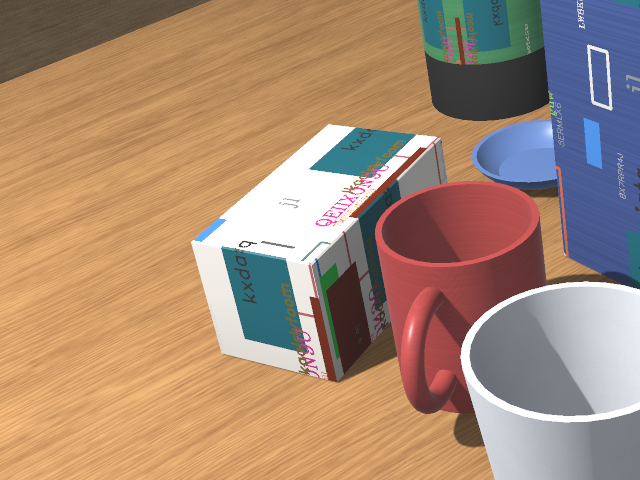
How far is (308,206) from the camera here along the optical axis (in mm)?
602

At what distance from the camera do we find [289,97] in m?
0.889

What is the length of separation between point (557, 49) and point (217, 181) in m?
0.284

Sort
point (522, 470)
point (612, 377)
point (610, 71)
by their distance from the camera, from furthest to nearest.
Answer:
point (610, 71) > point (612, 377) > point (522, 470)

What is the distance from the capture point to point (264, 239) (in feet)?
1.911

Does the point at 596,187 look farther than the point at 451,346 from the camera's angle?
Yes

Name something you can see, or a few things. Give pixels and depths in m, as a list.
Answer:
- bowl (519, 155): 0.743 m

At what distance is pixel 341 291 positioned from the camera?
0.581 meters

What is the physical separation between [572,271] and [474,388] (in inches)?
9.94

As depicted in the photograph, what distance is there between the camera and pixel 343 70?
0.914 metres

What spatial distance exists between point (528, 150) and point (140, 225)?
243 millimetres

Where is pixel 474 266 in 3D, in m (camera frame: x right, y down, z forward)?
(0.064, 0.011, 0.513)

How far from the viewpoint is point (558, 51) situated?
1.905 feet

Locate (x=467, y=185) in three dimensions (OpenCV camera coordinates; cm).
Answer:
(6.8, -2.5, 57.1)

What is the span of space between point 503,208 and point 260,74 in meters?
0.405

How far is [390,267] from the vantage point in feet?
1.754

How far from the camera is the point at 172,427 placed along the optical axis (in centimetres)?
58.5
